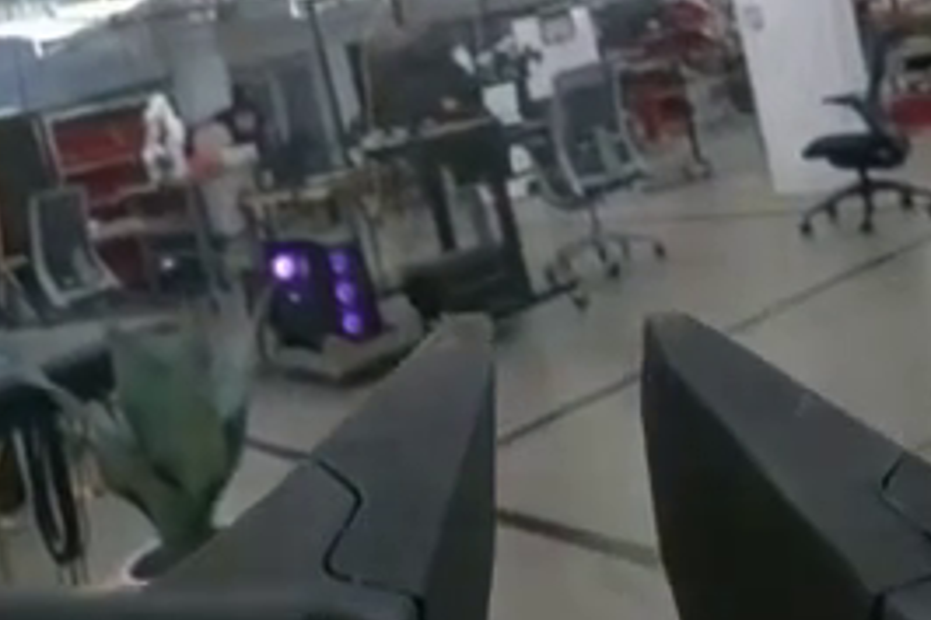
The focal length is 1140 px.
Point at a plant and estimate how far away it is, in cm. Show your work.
Location: (169, 418)
Endpoints: (151, 524), (184, 324)
Size in pixels = sqrt((184 - 151)^2 + (524 - 324)^2) = 203 px
Physical size: about 12.9 cm
Depth = focal length * physical size / size in pixels = 1140 * 12.9 / 203 = 72.4 cm
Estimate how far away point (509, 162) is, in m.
5.473
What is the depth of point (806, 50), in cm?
564.2
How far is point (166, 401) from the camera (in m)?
0.719
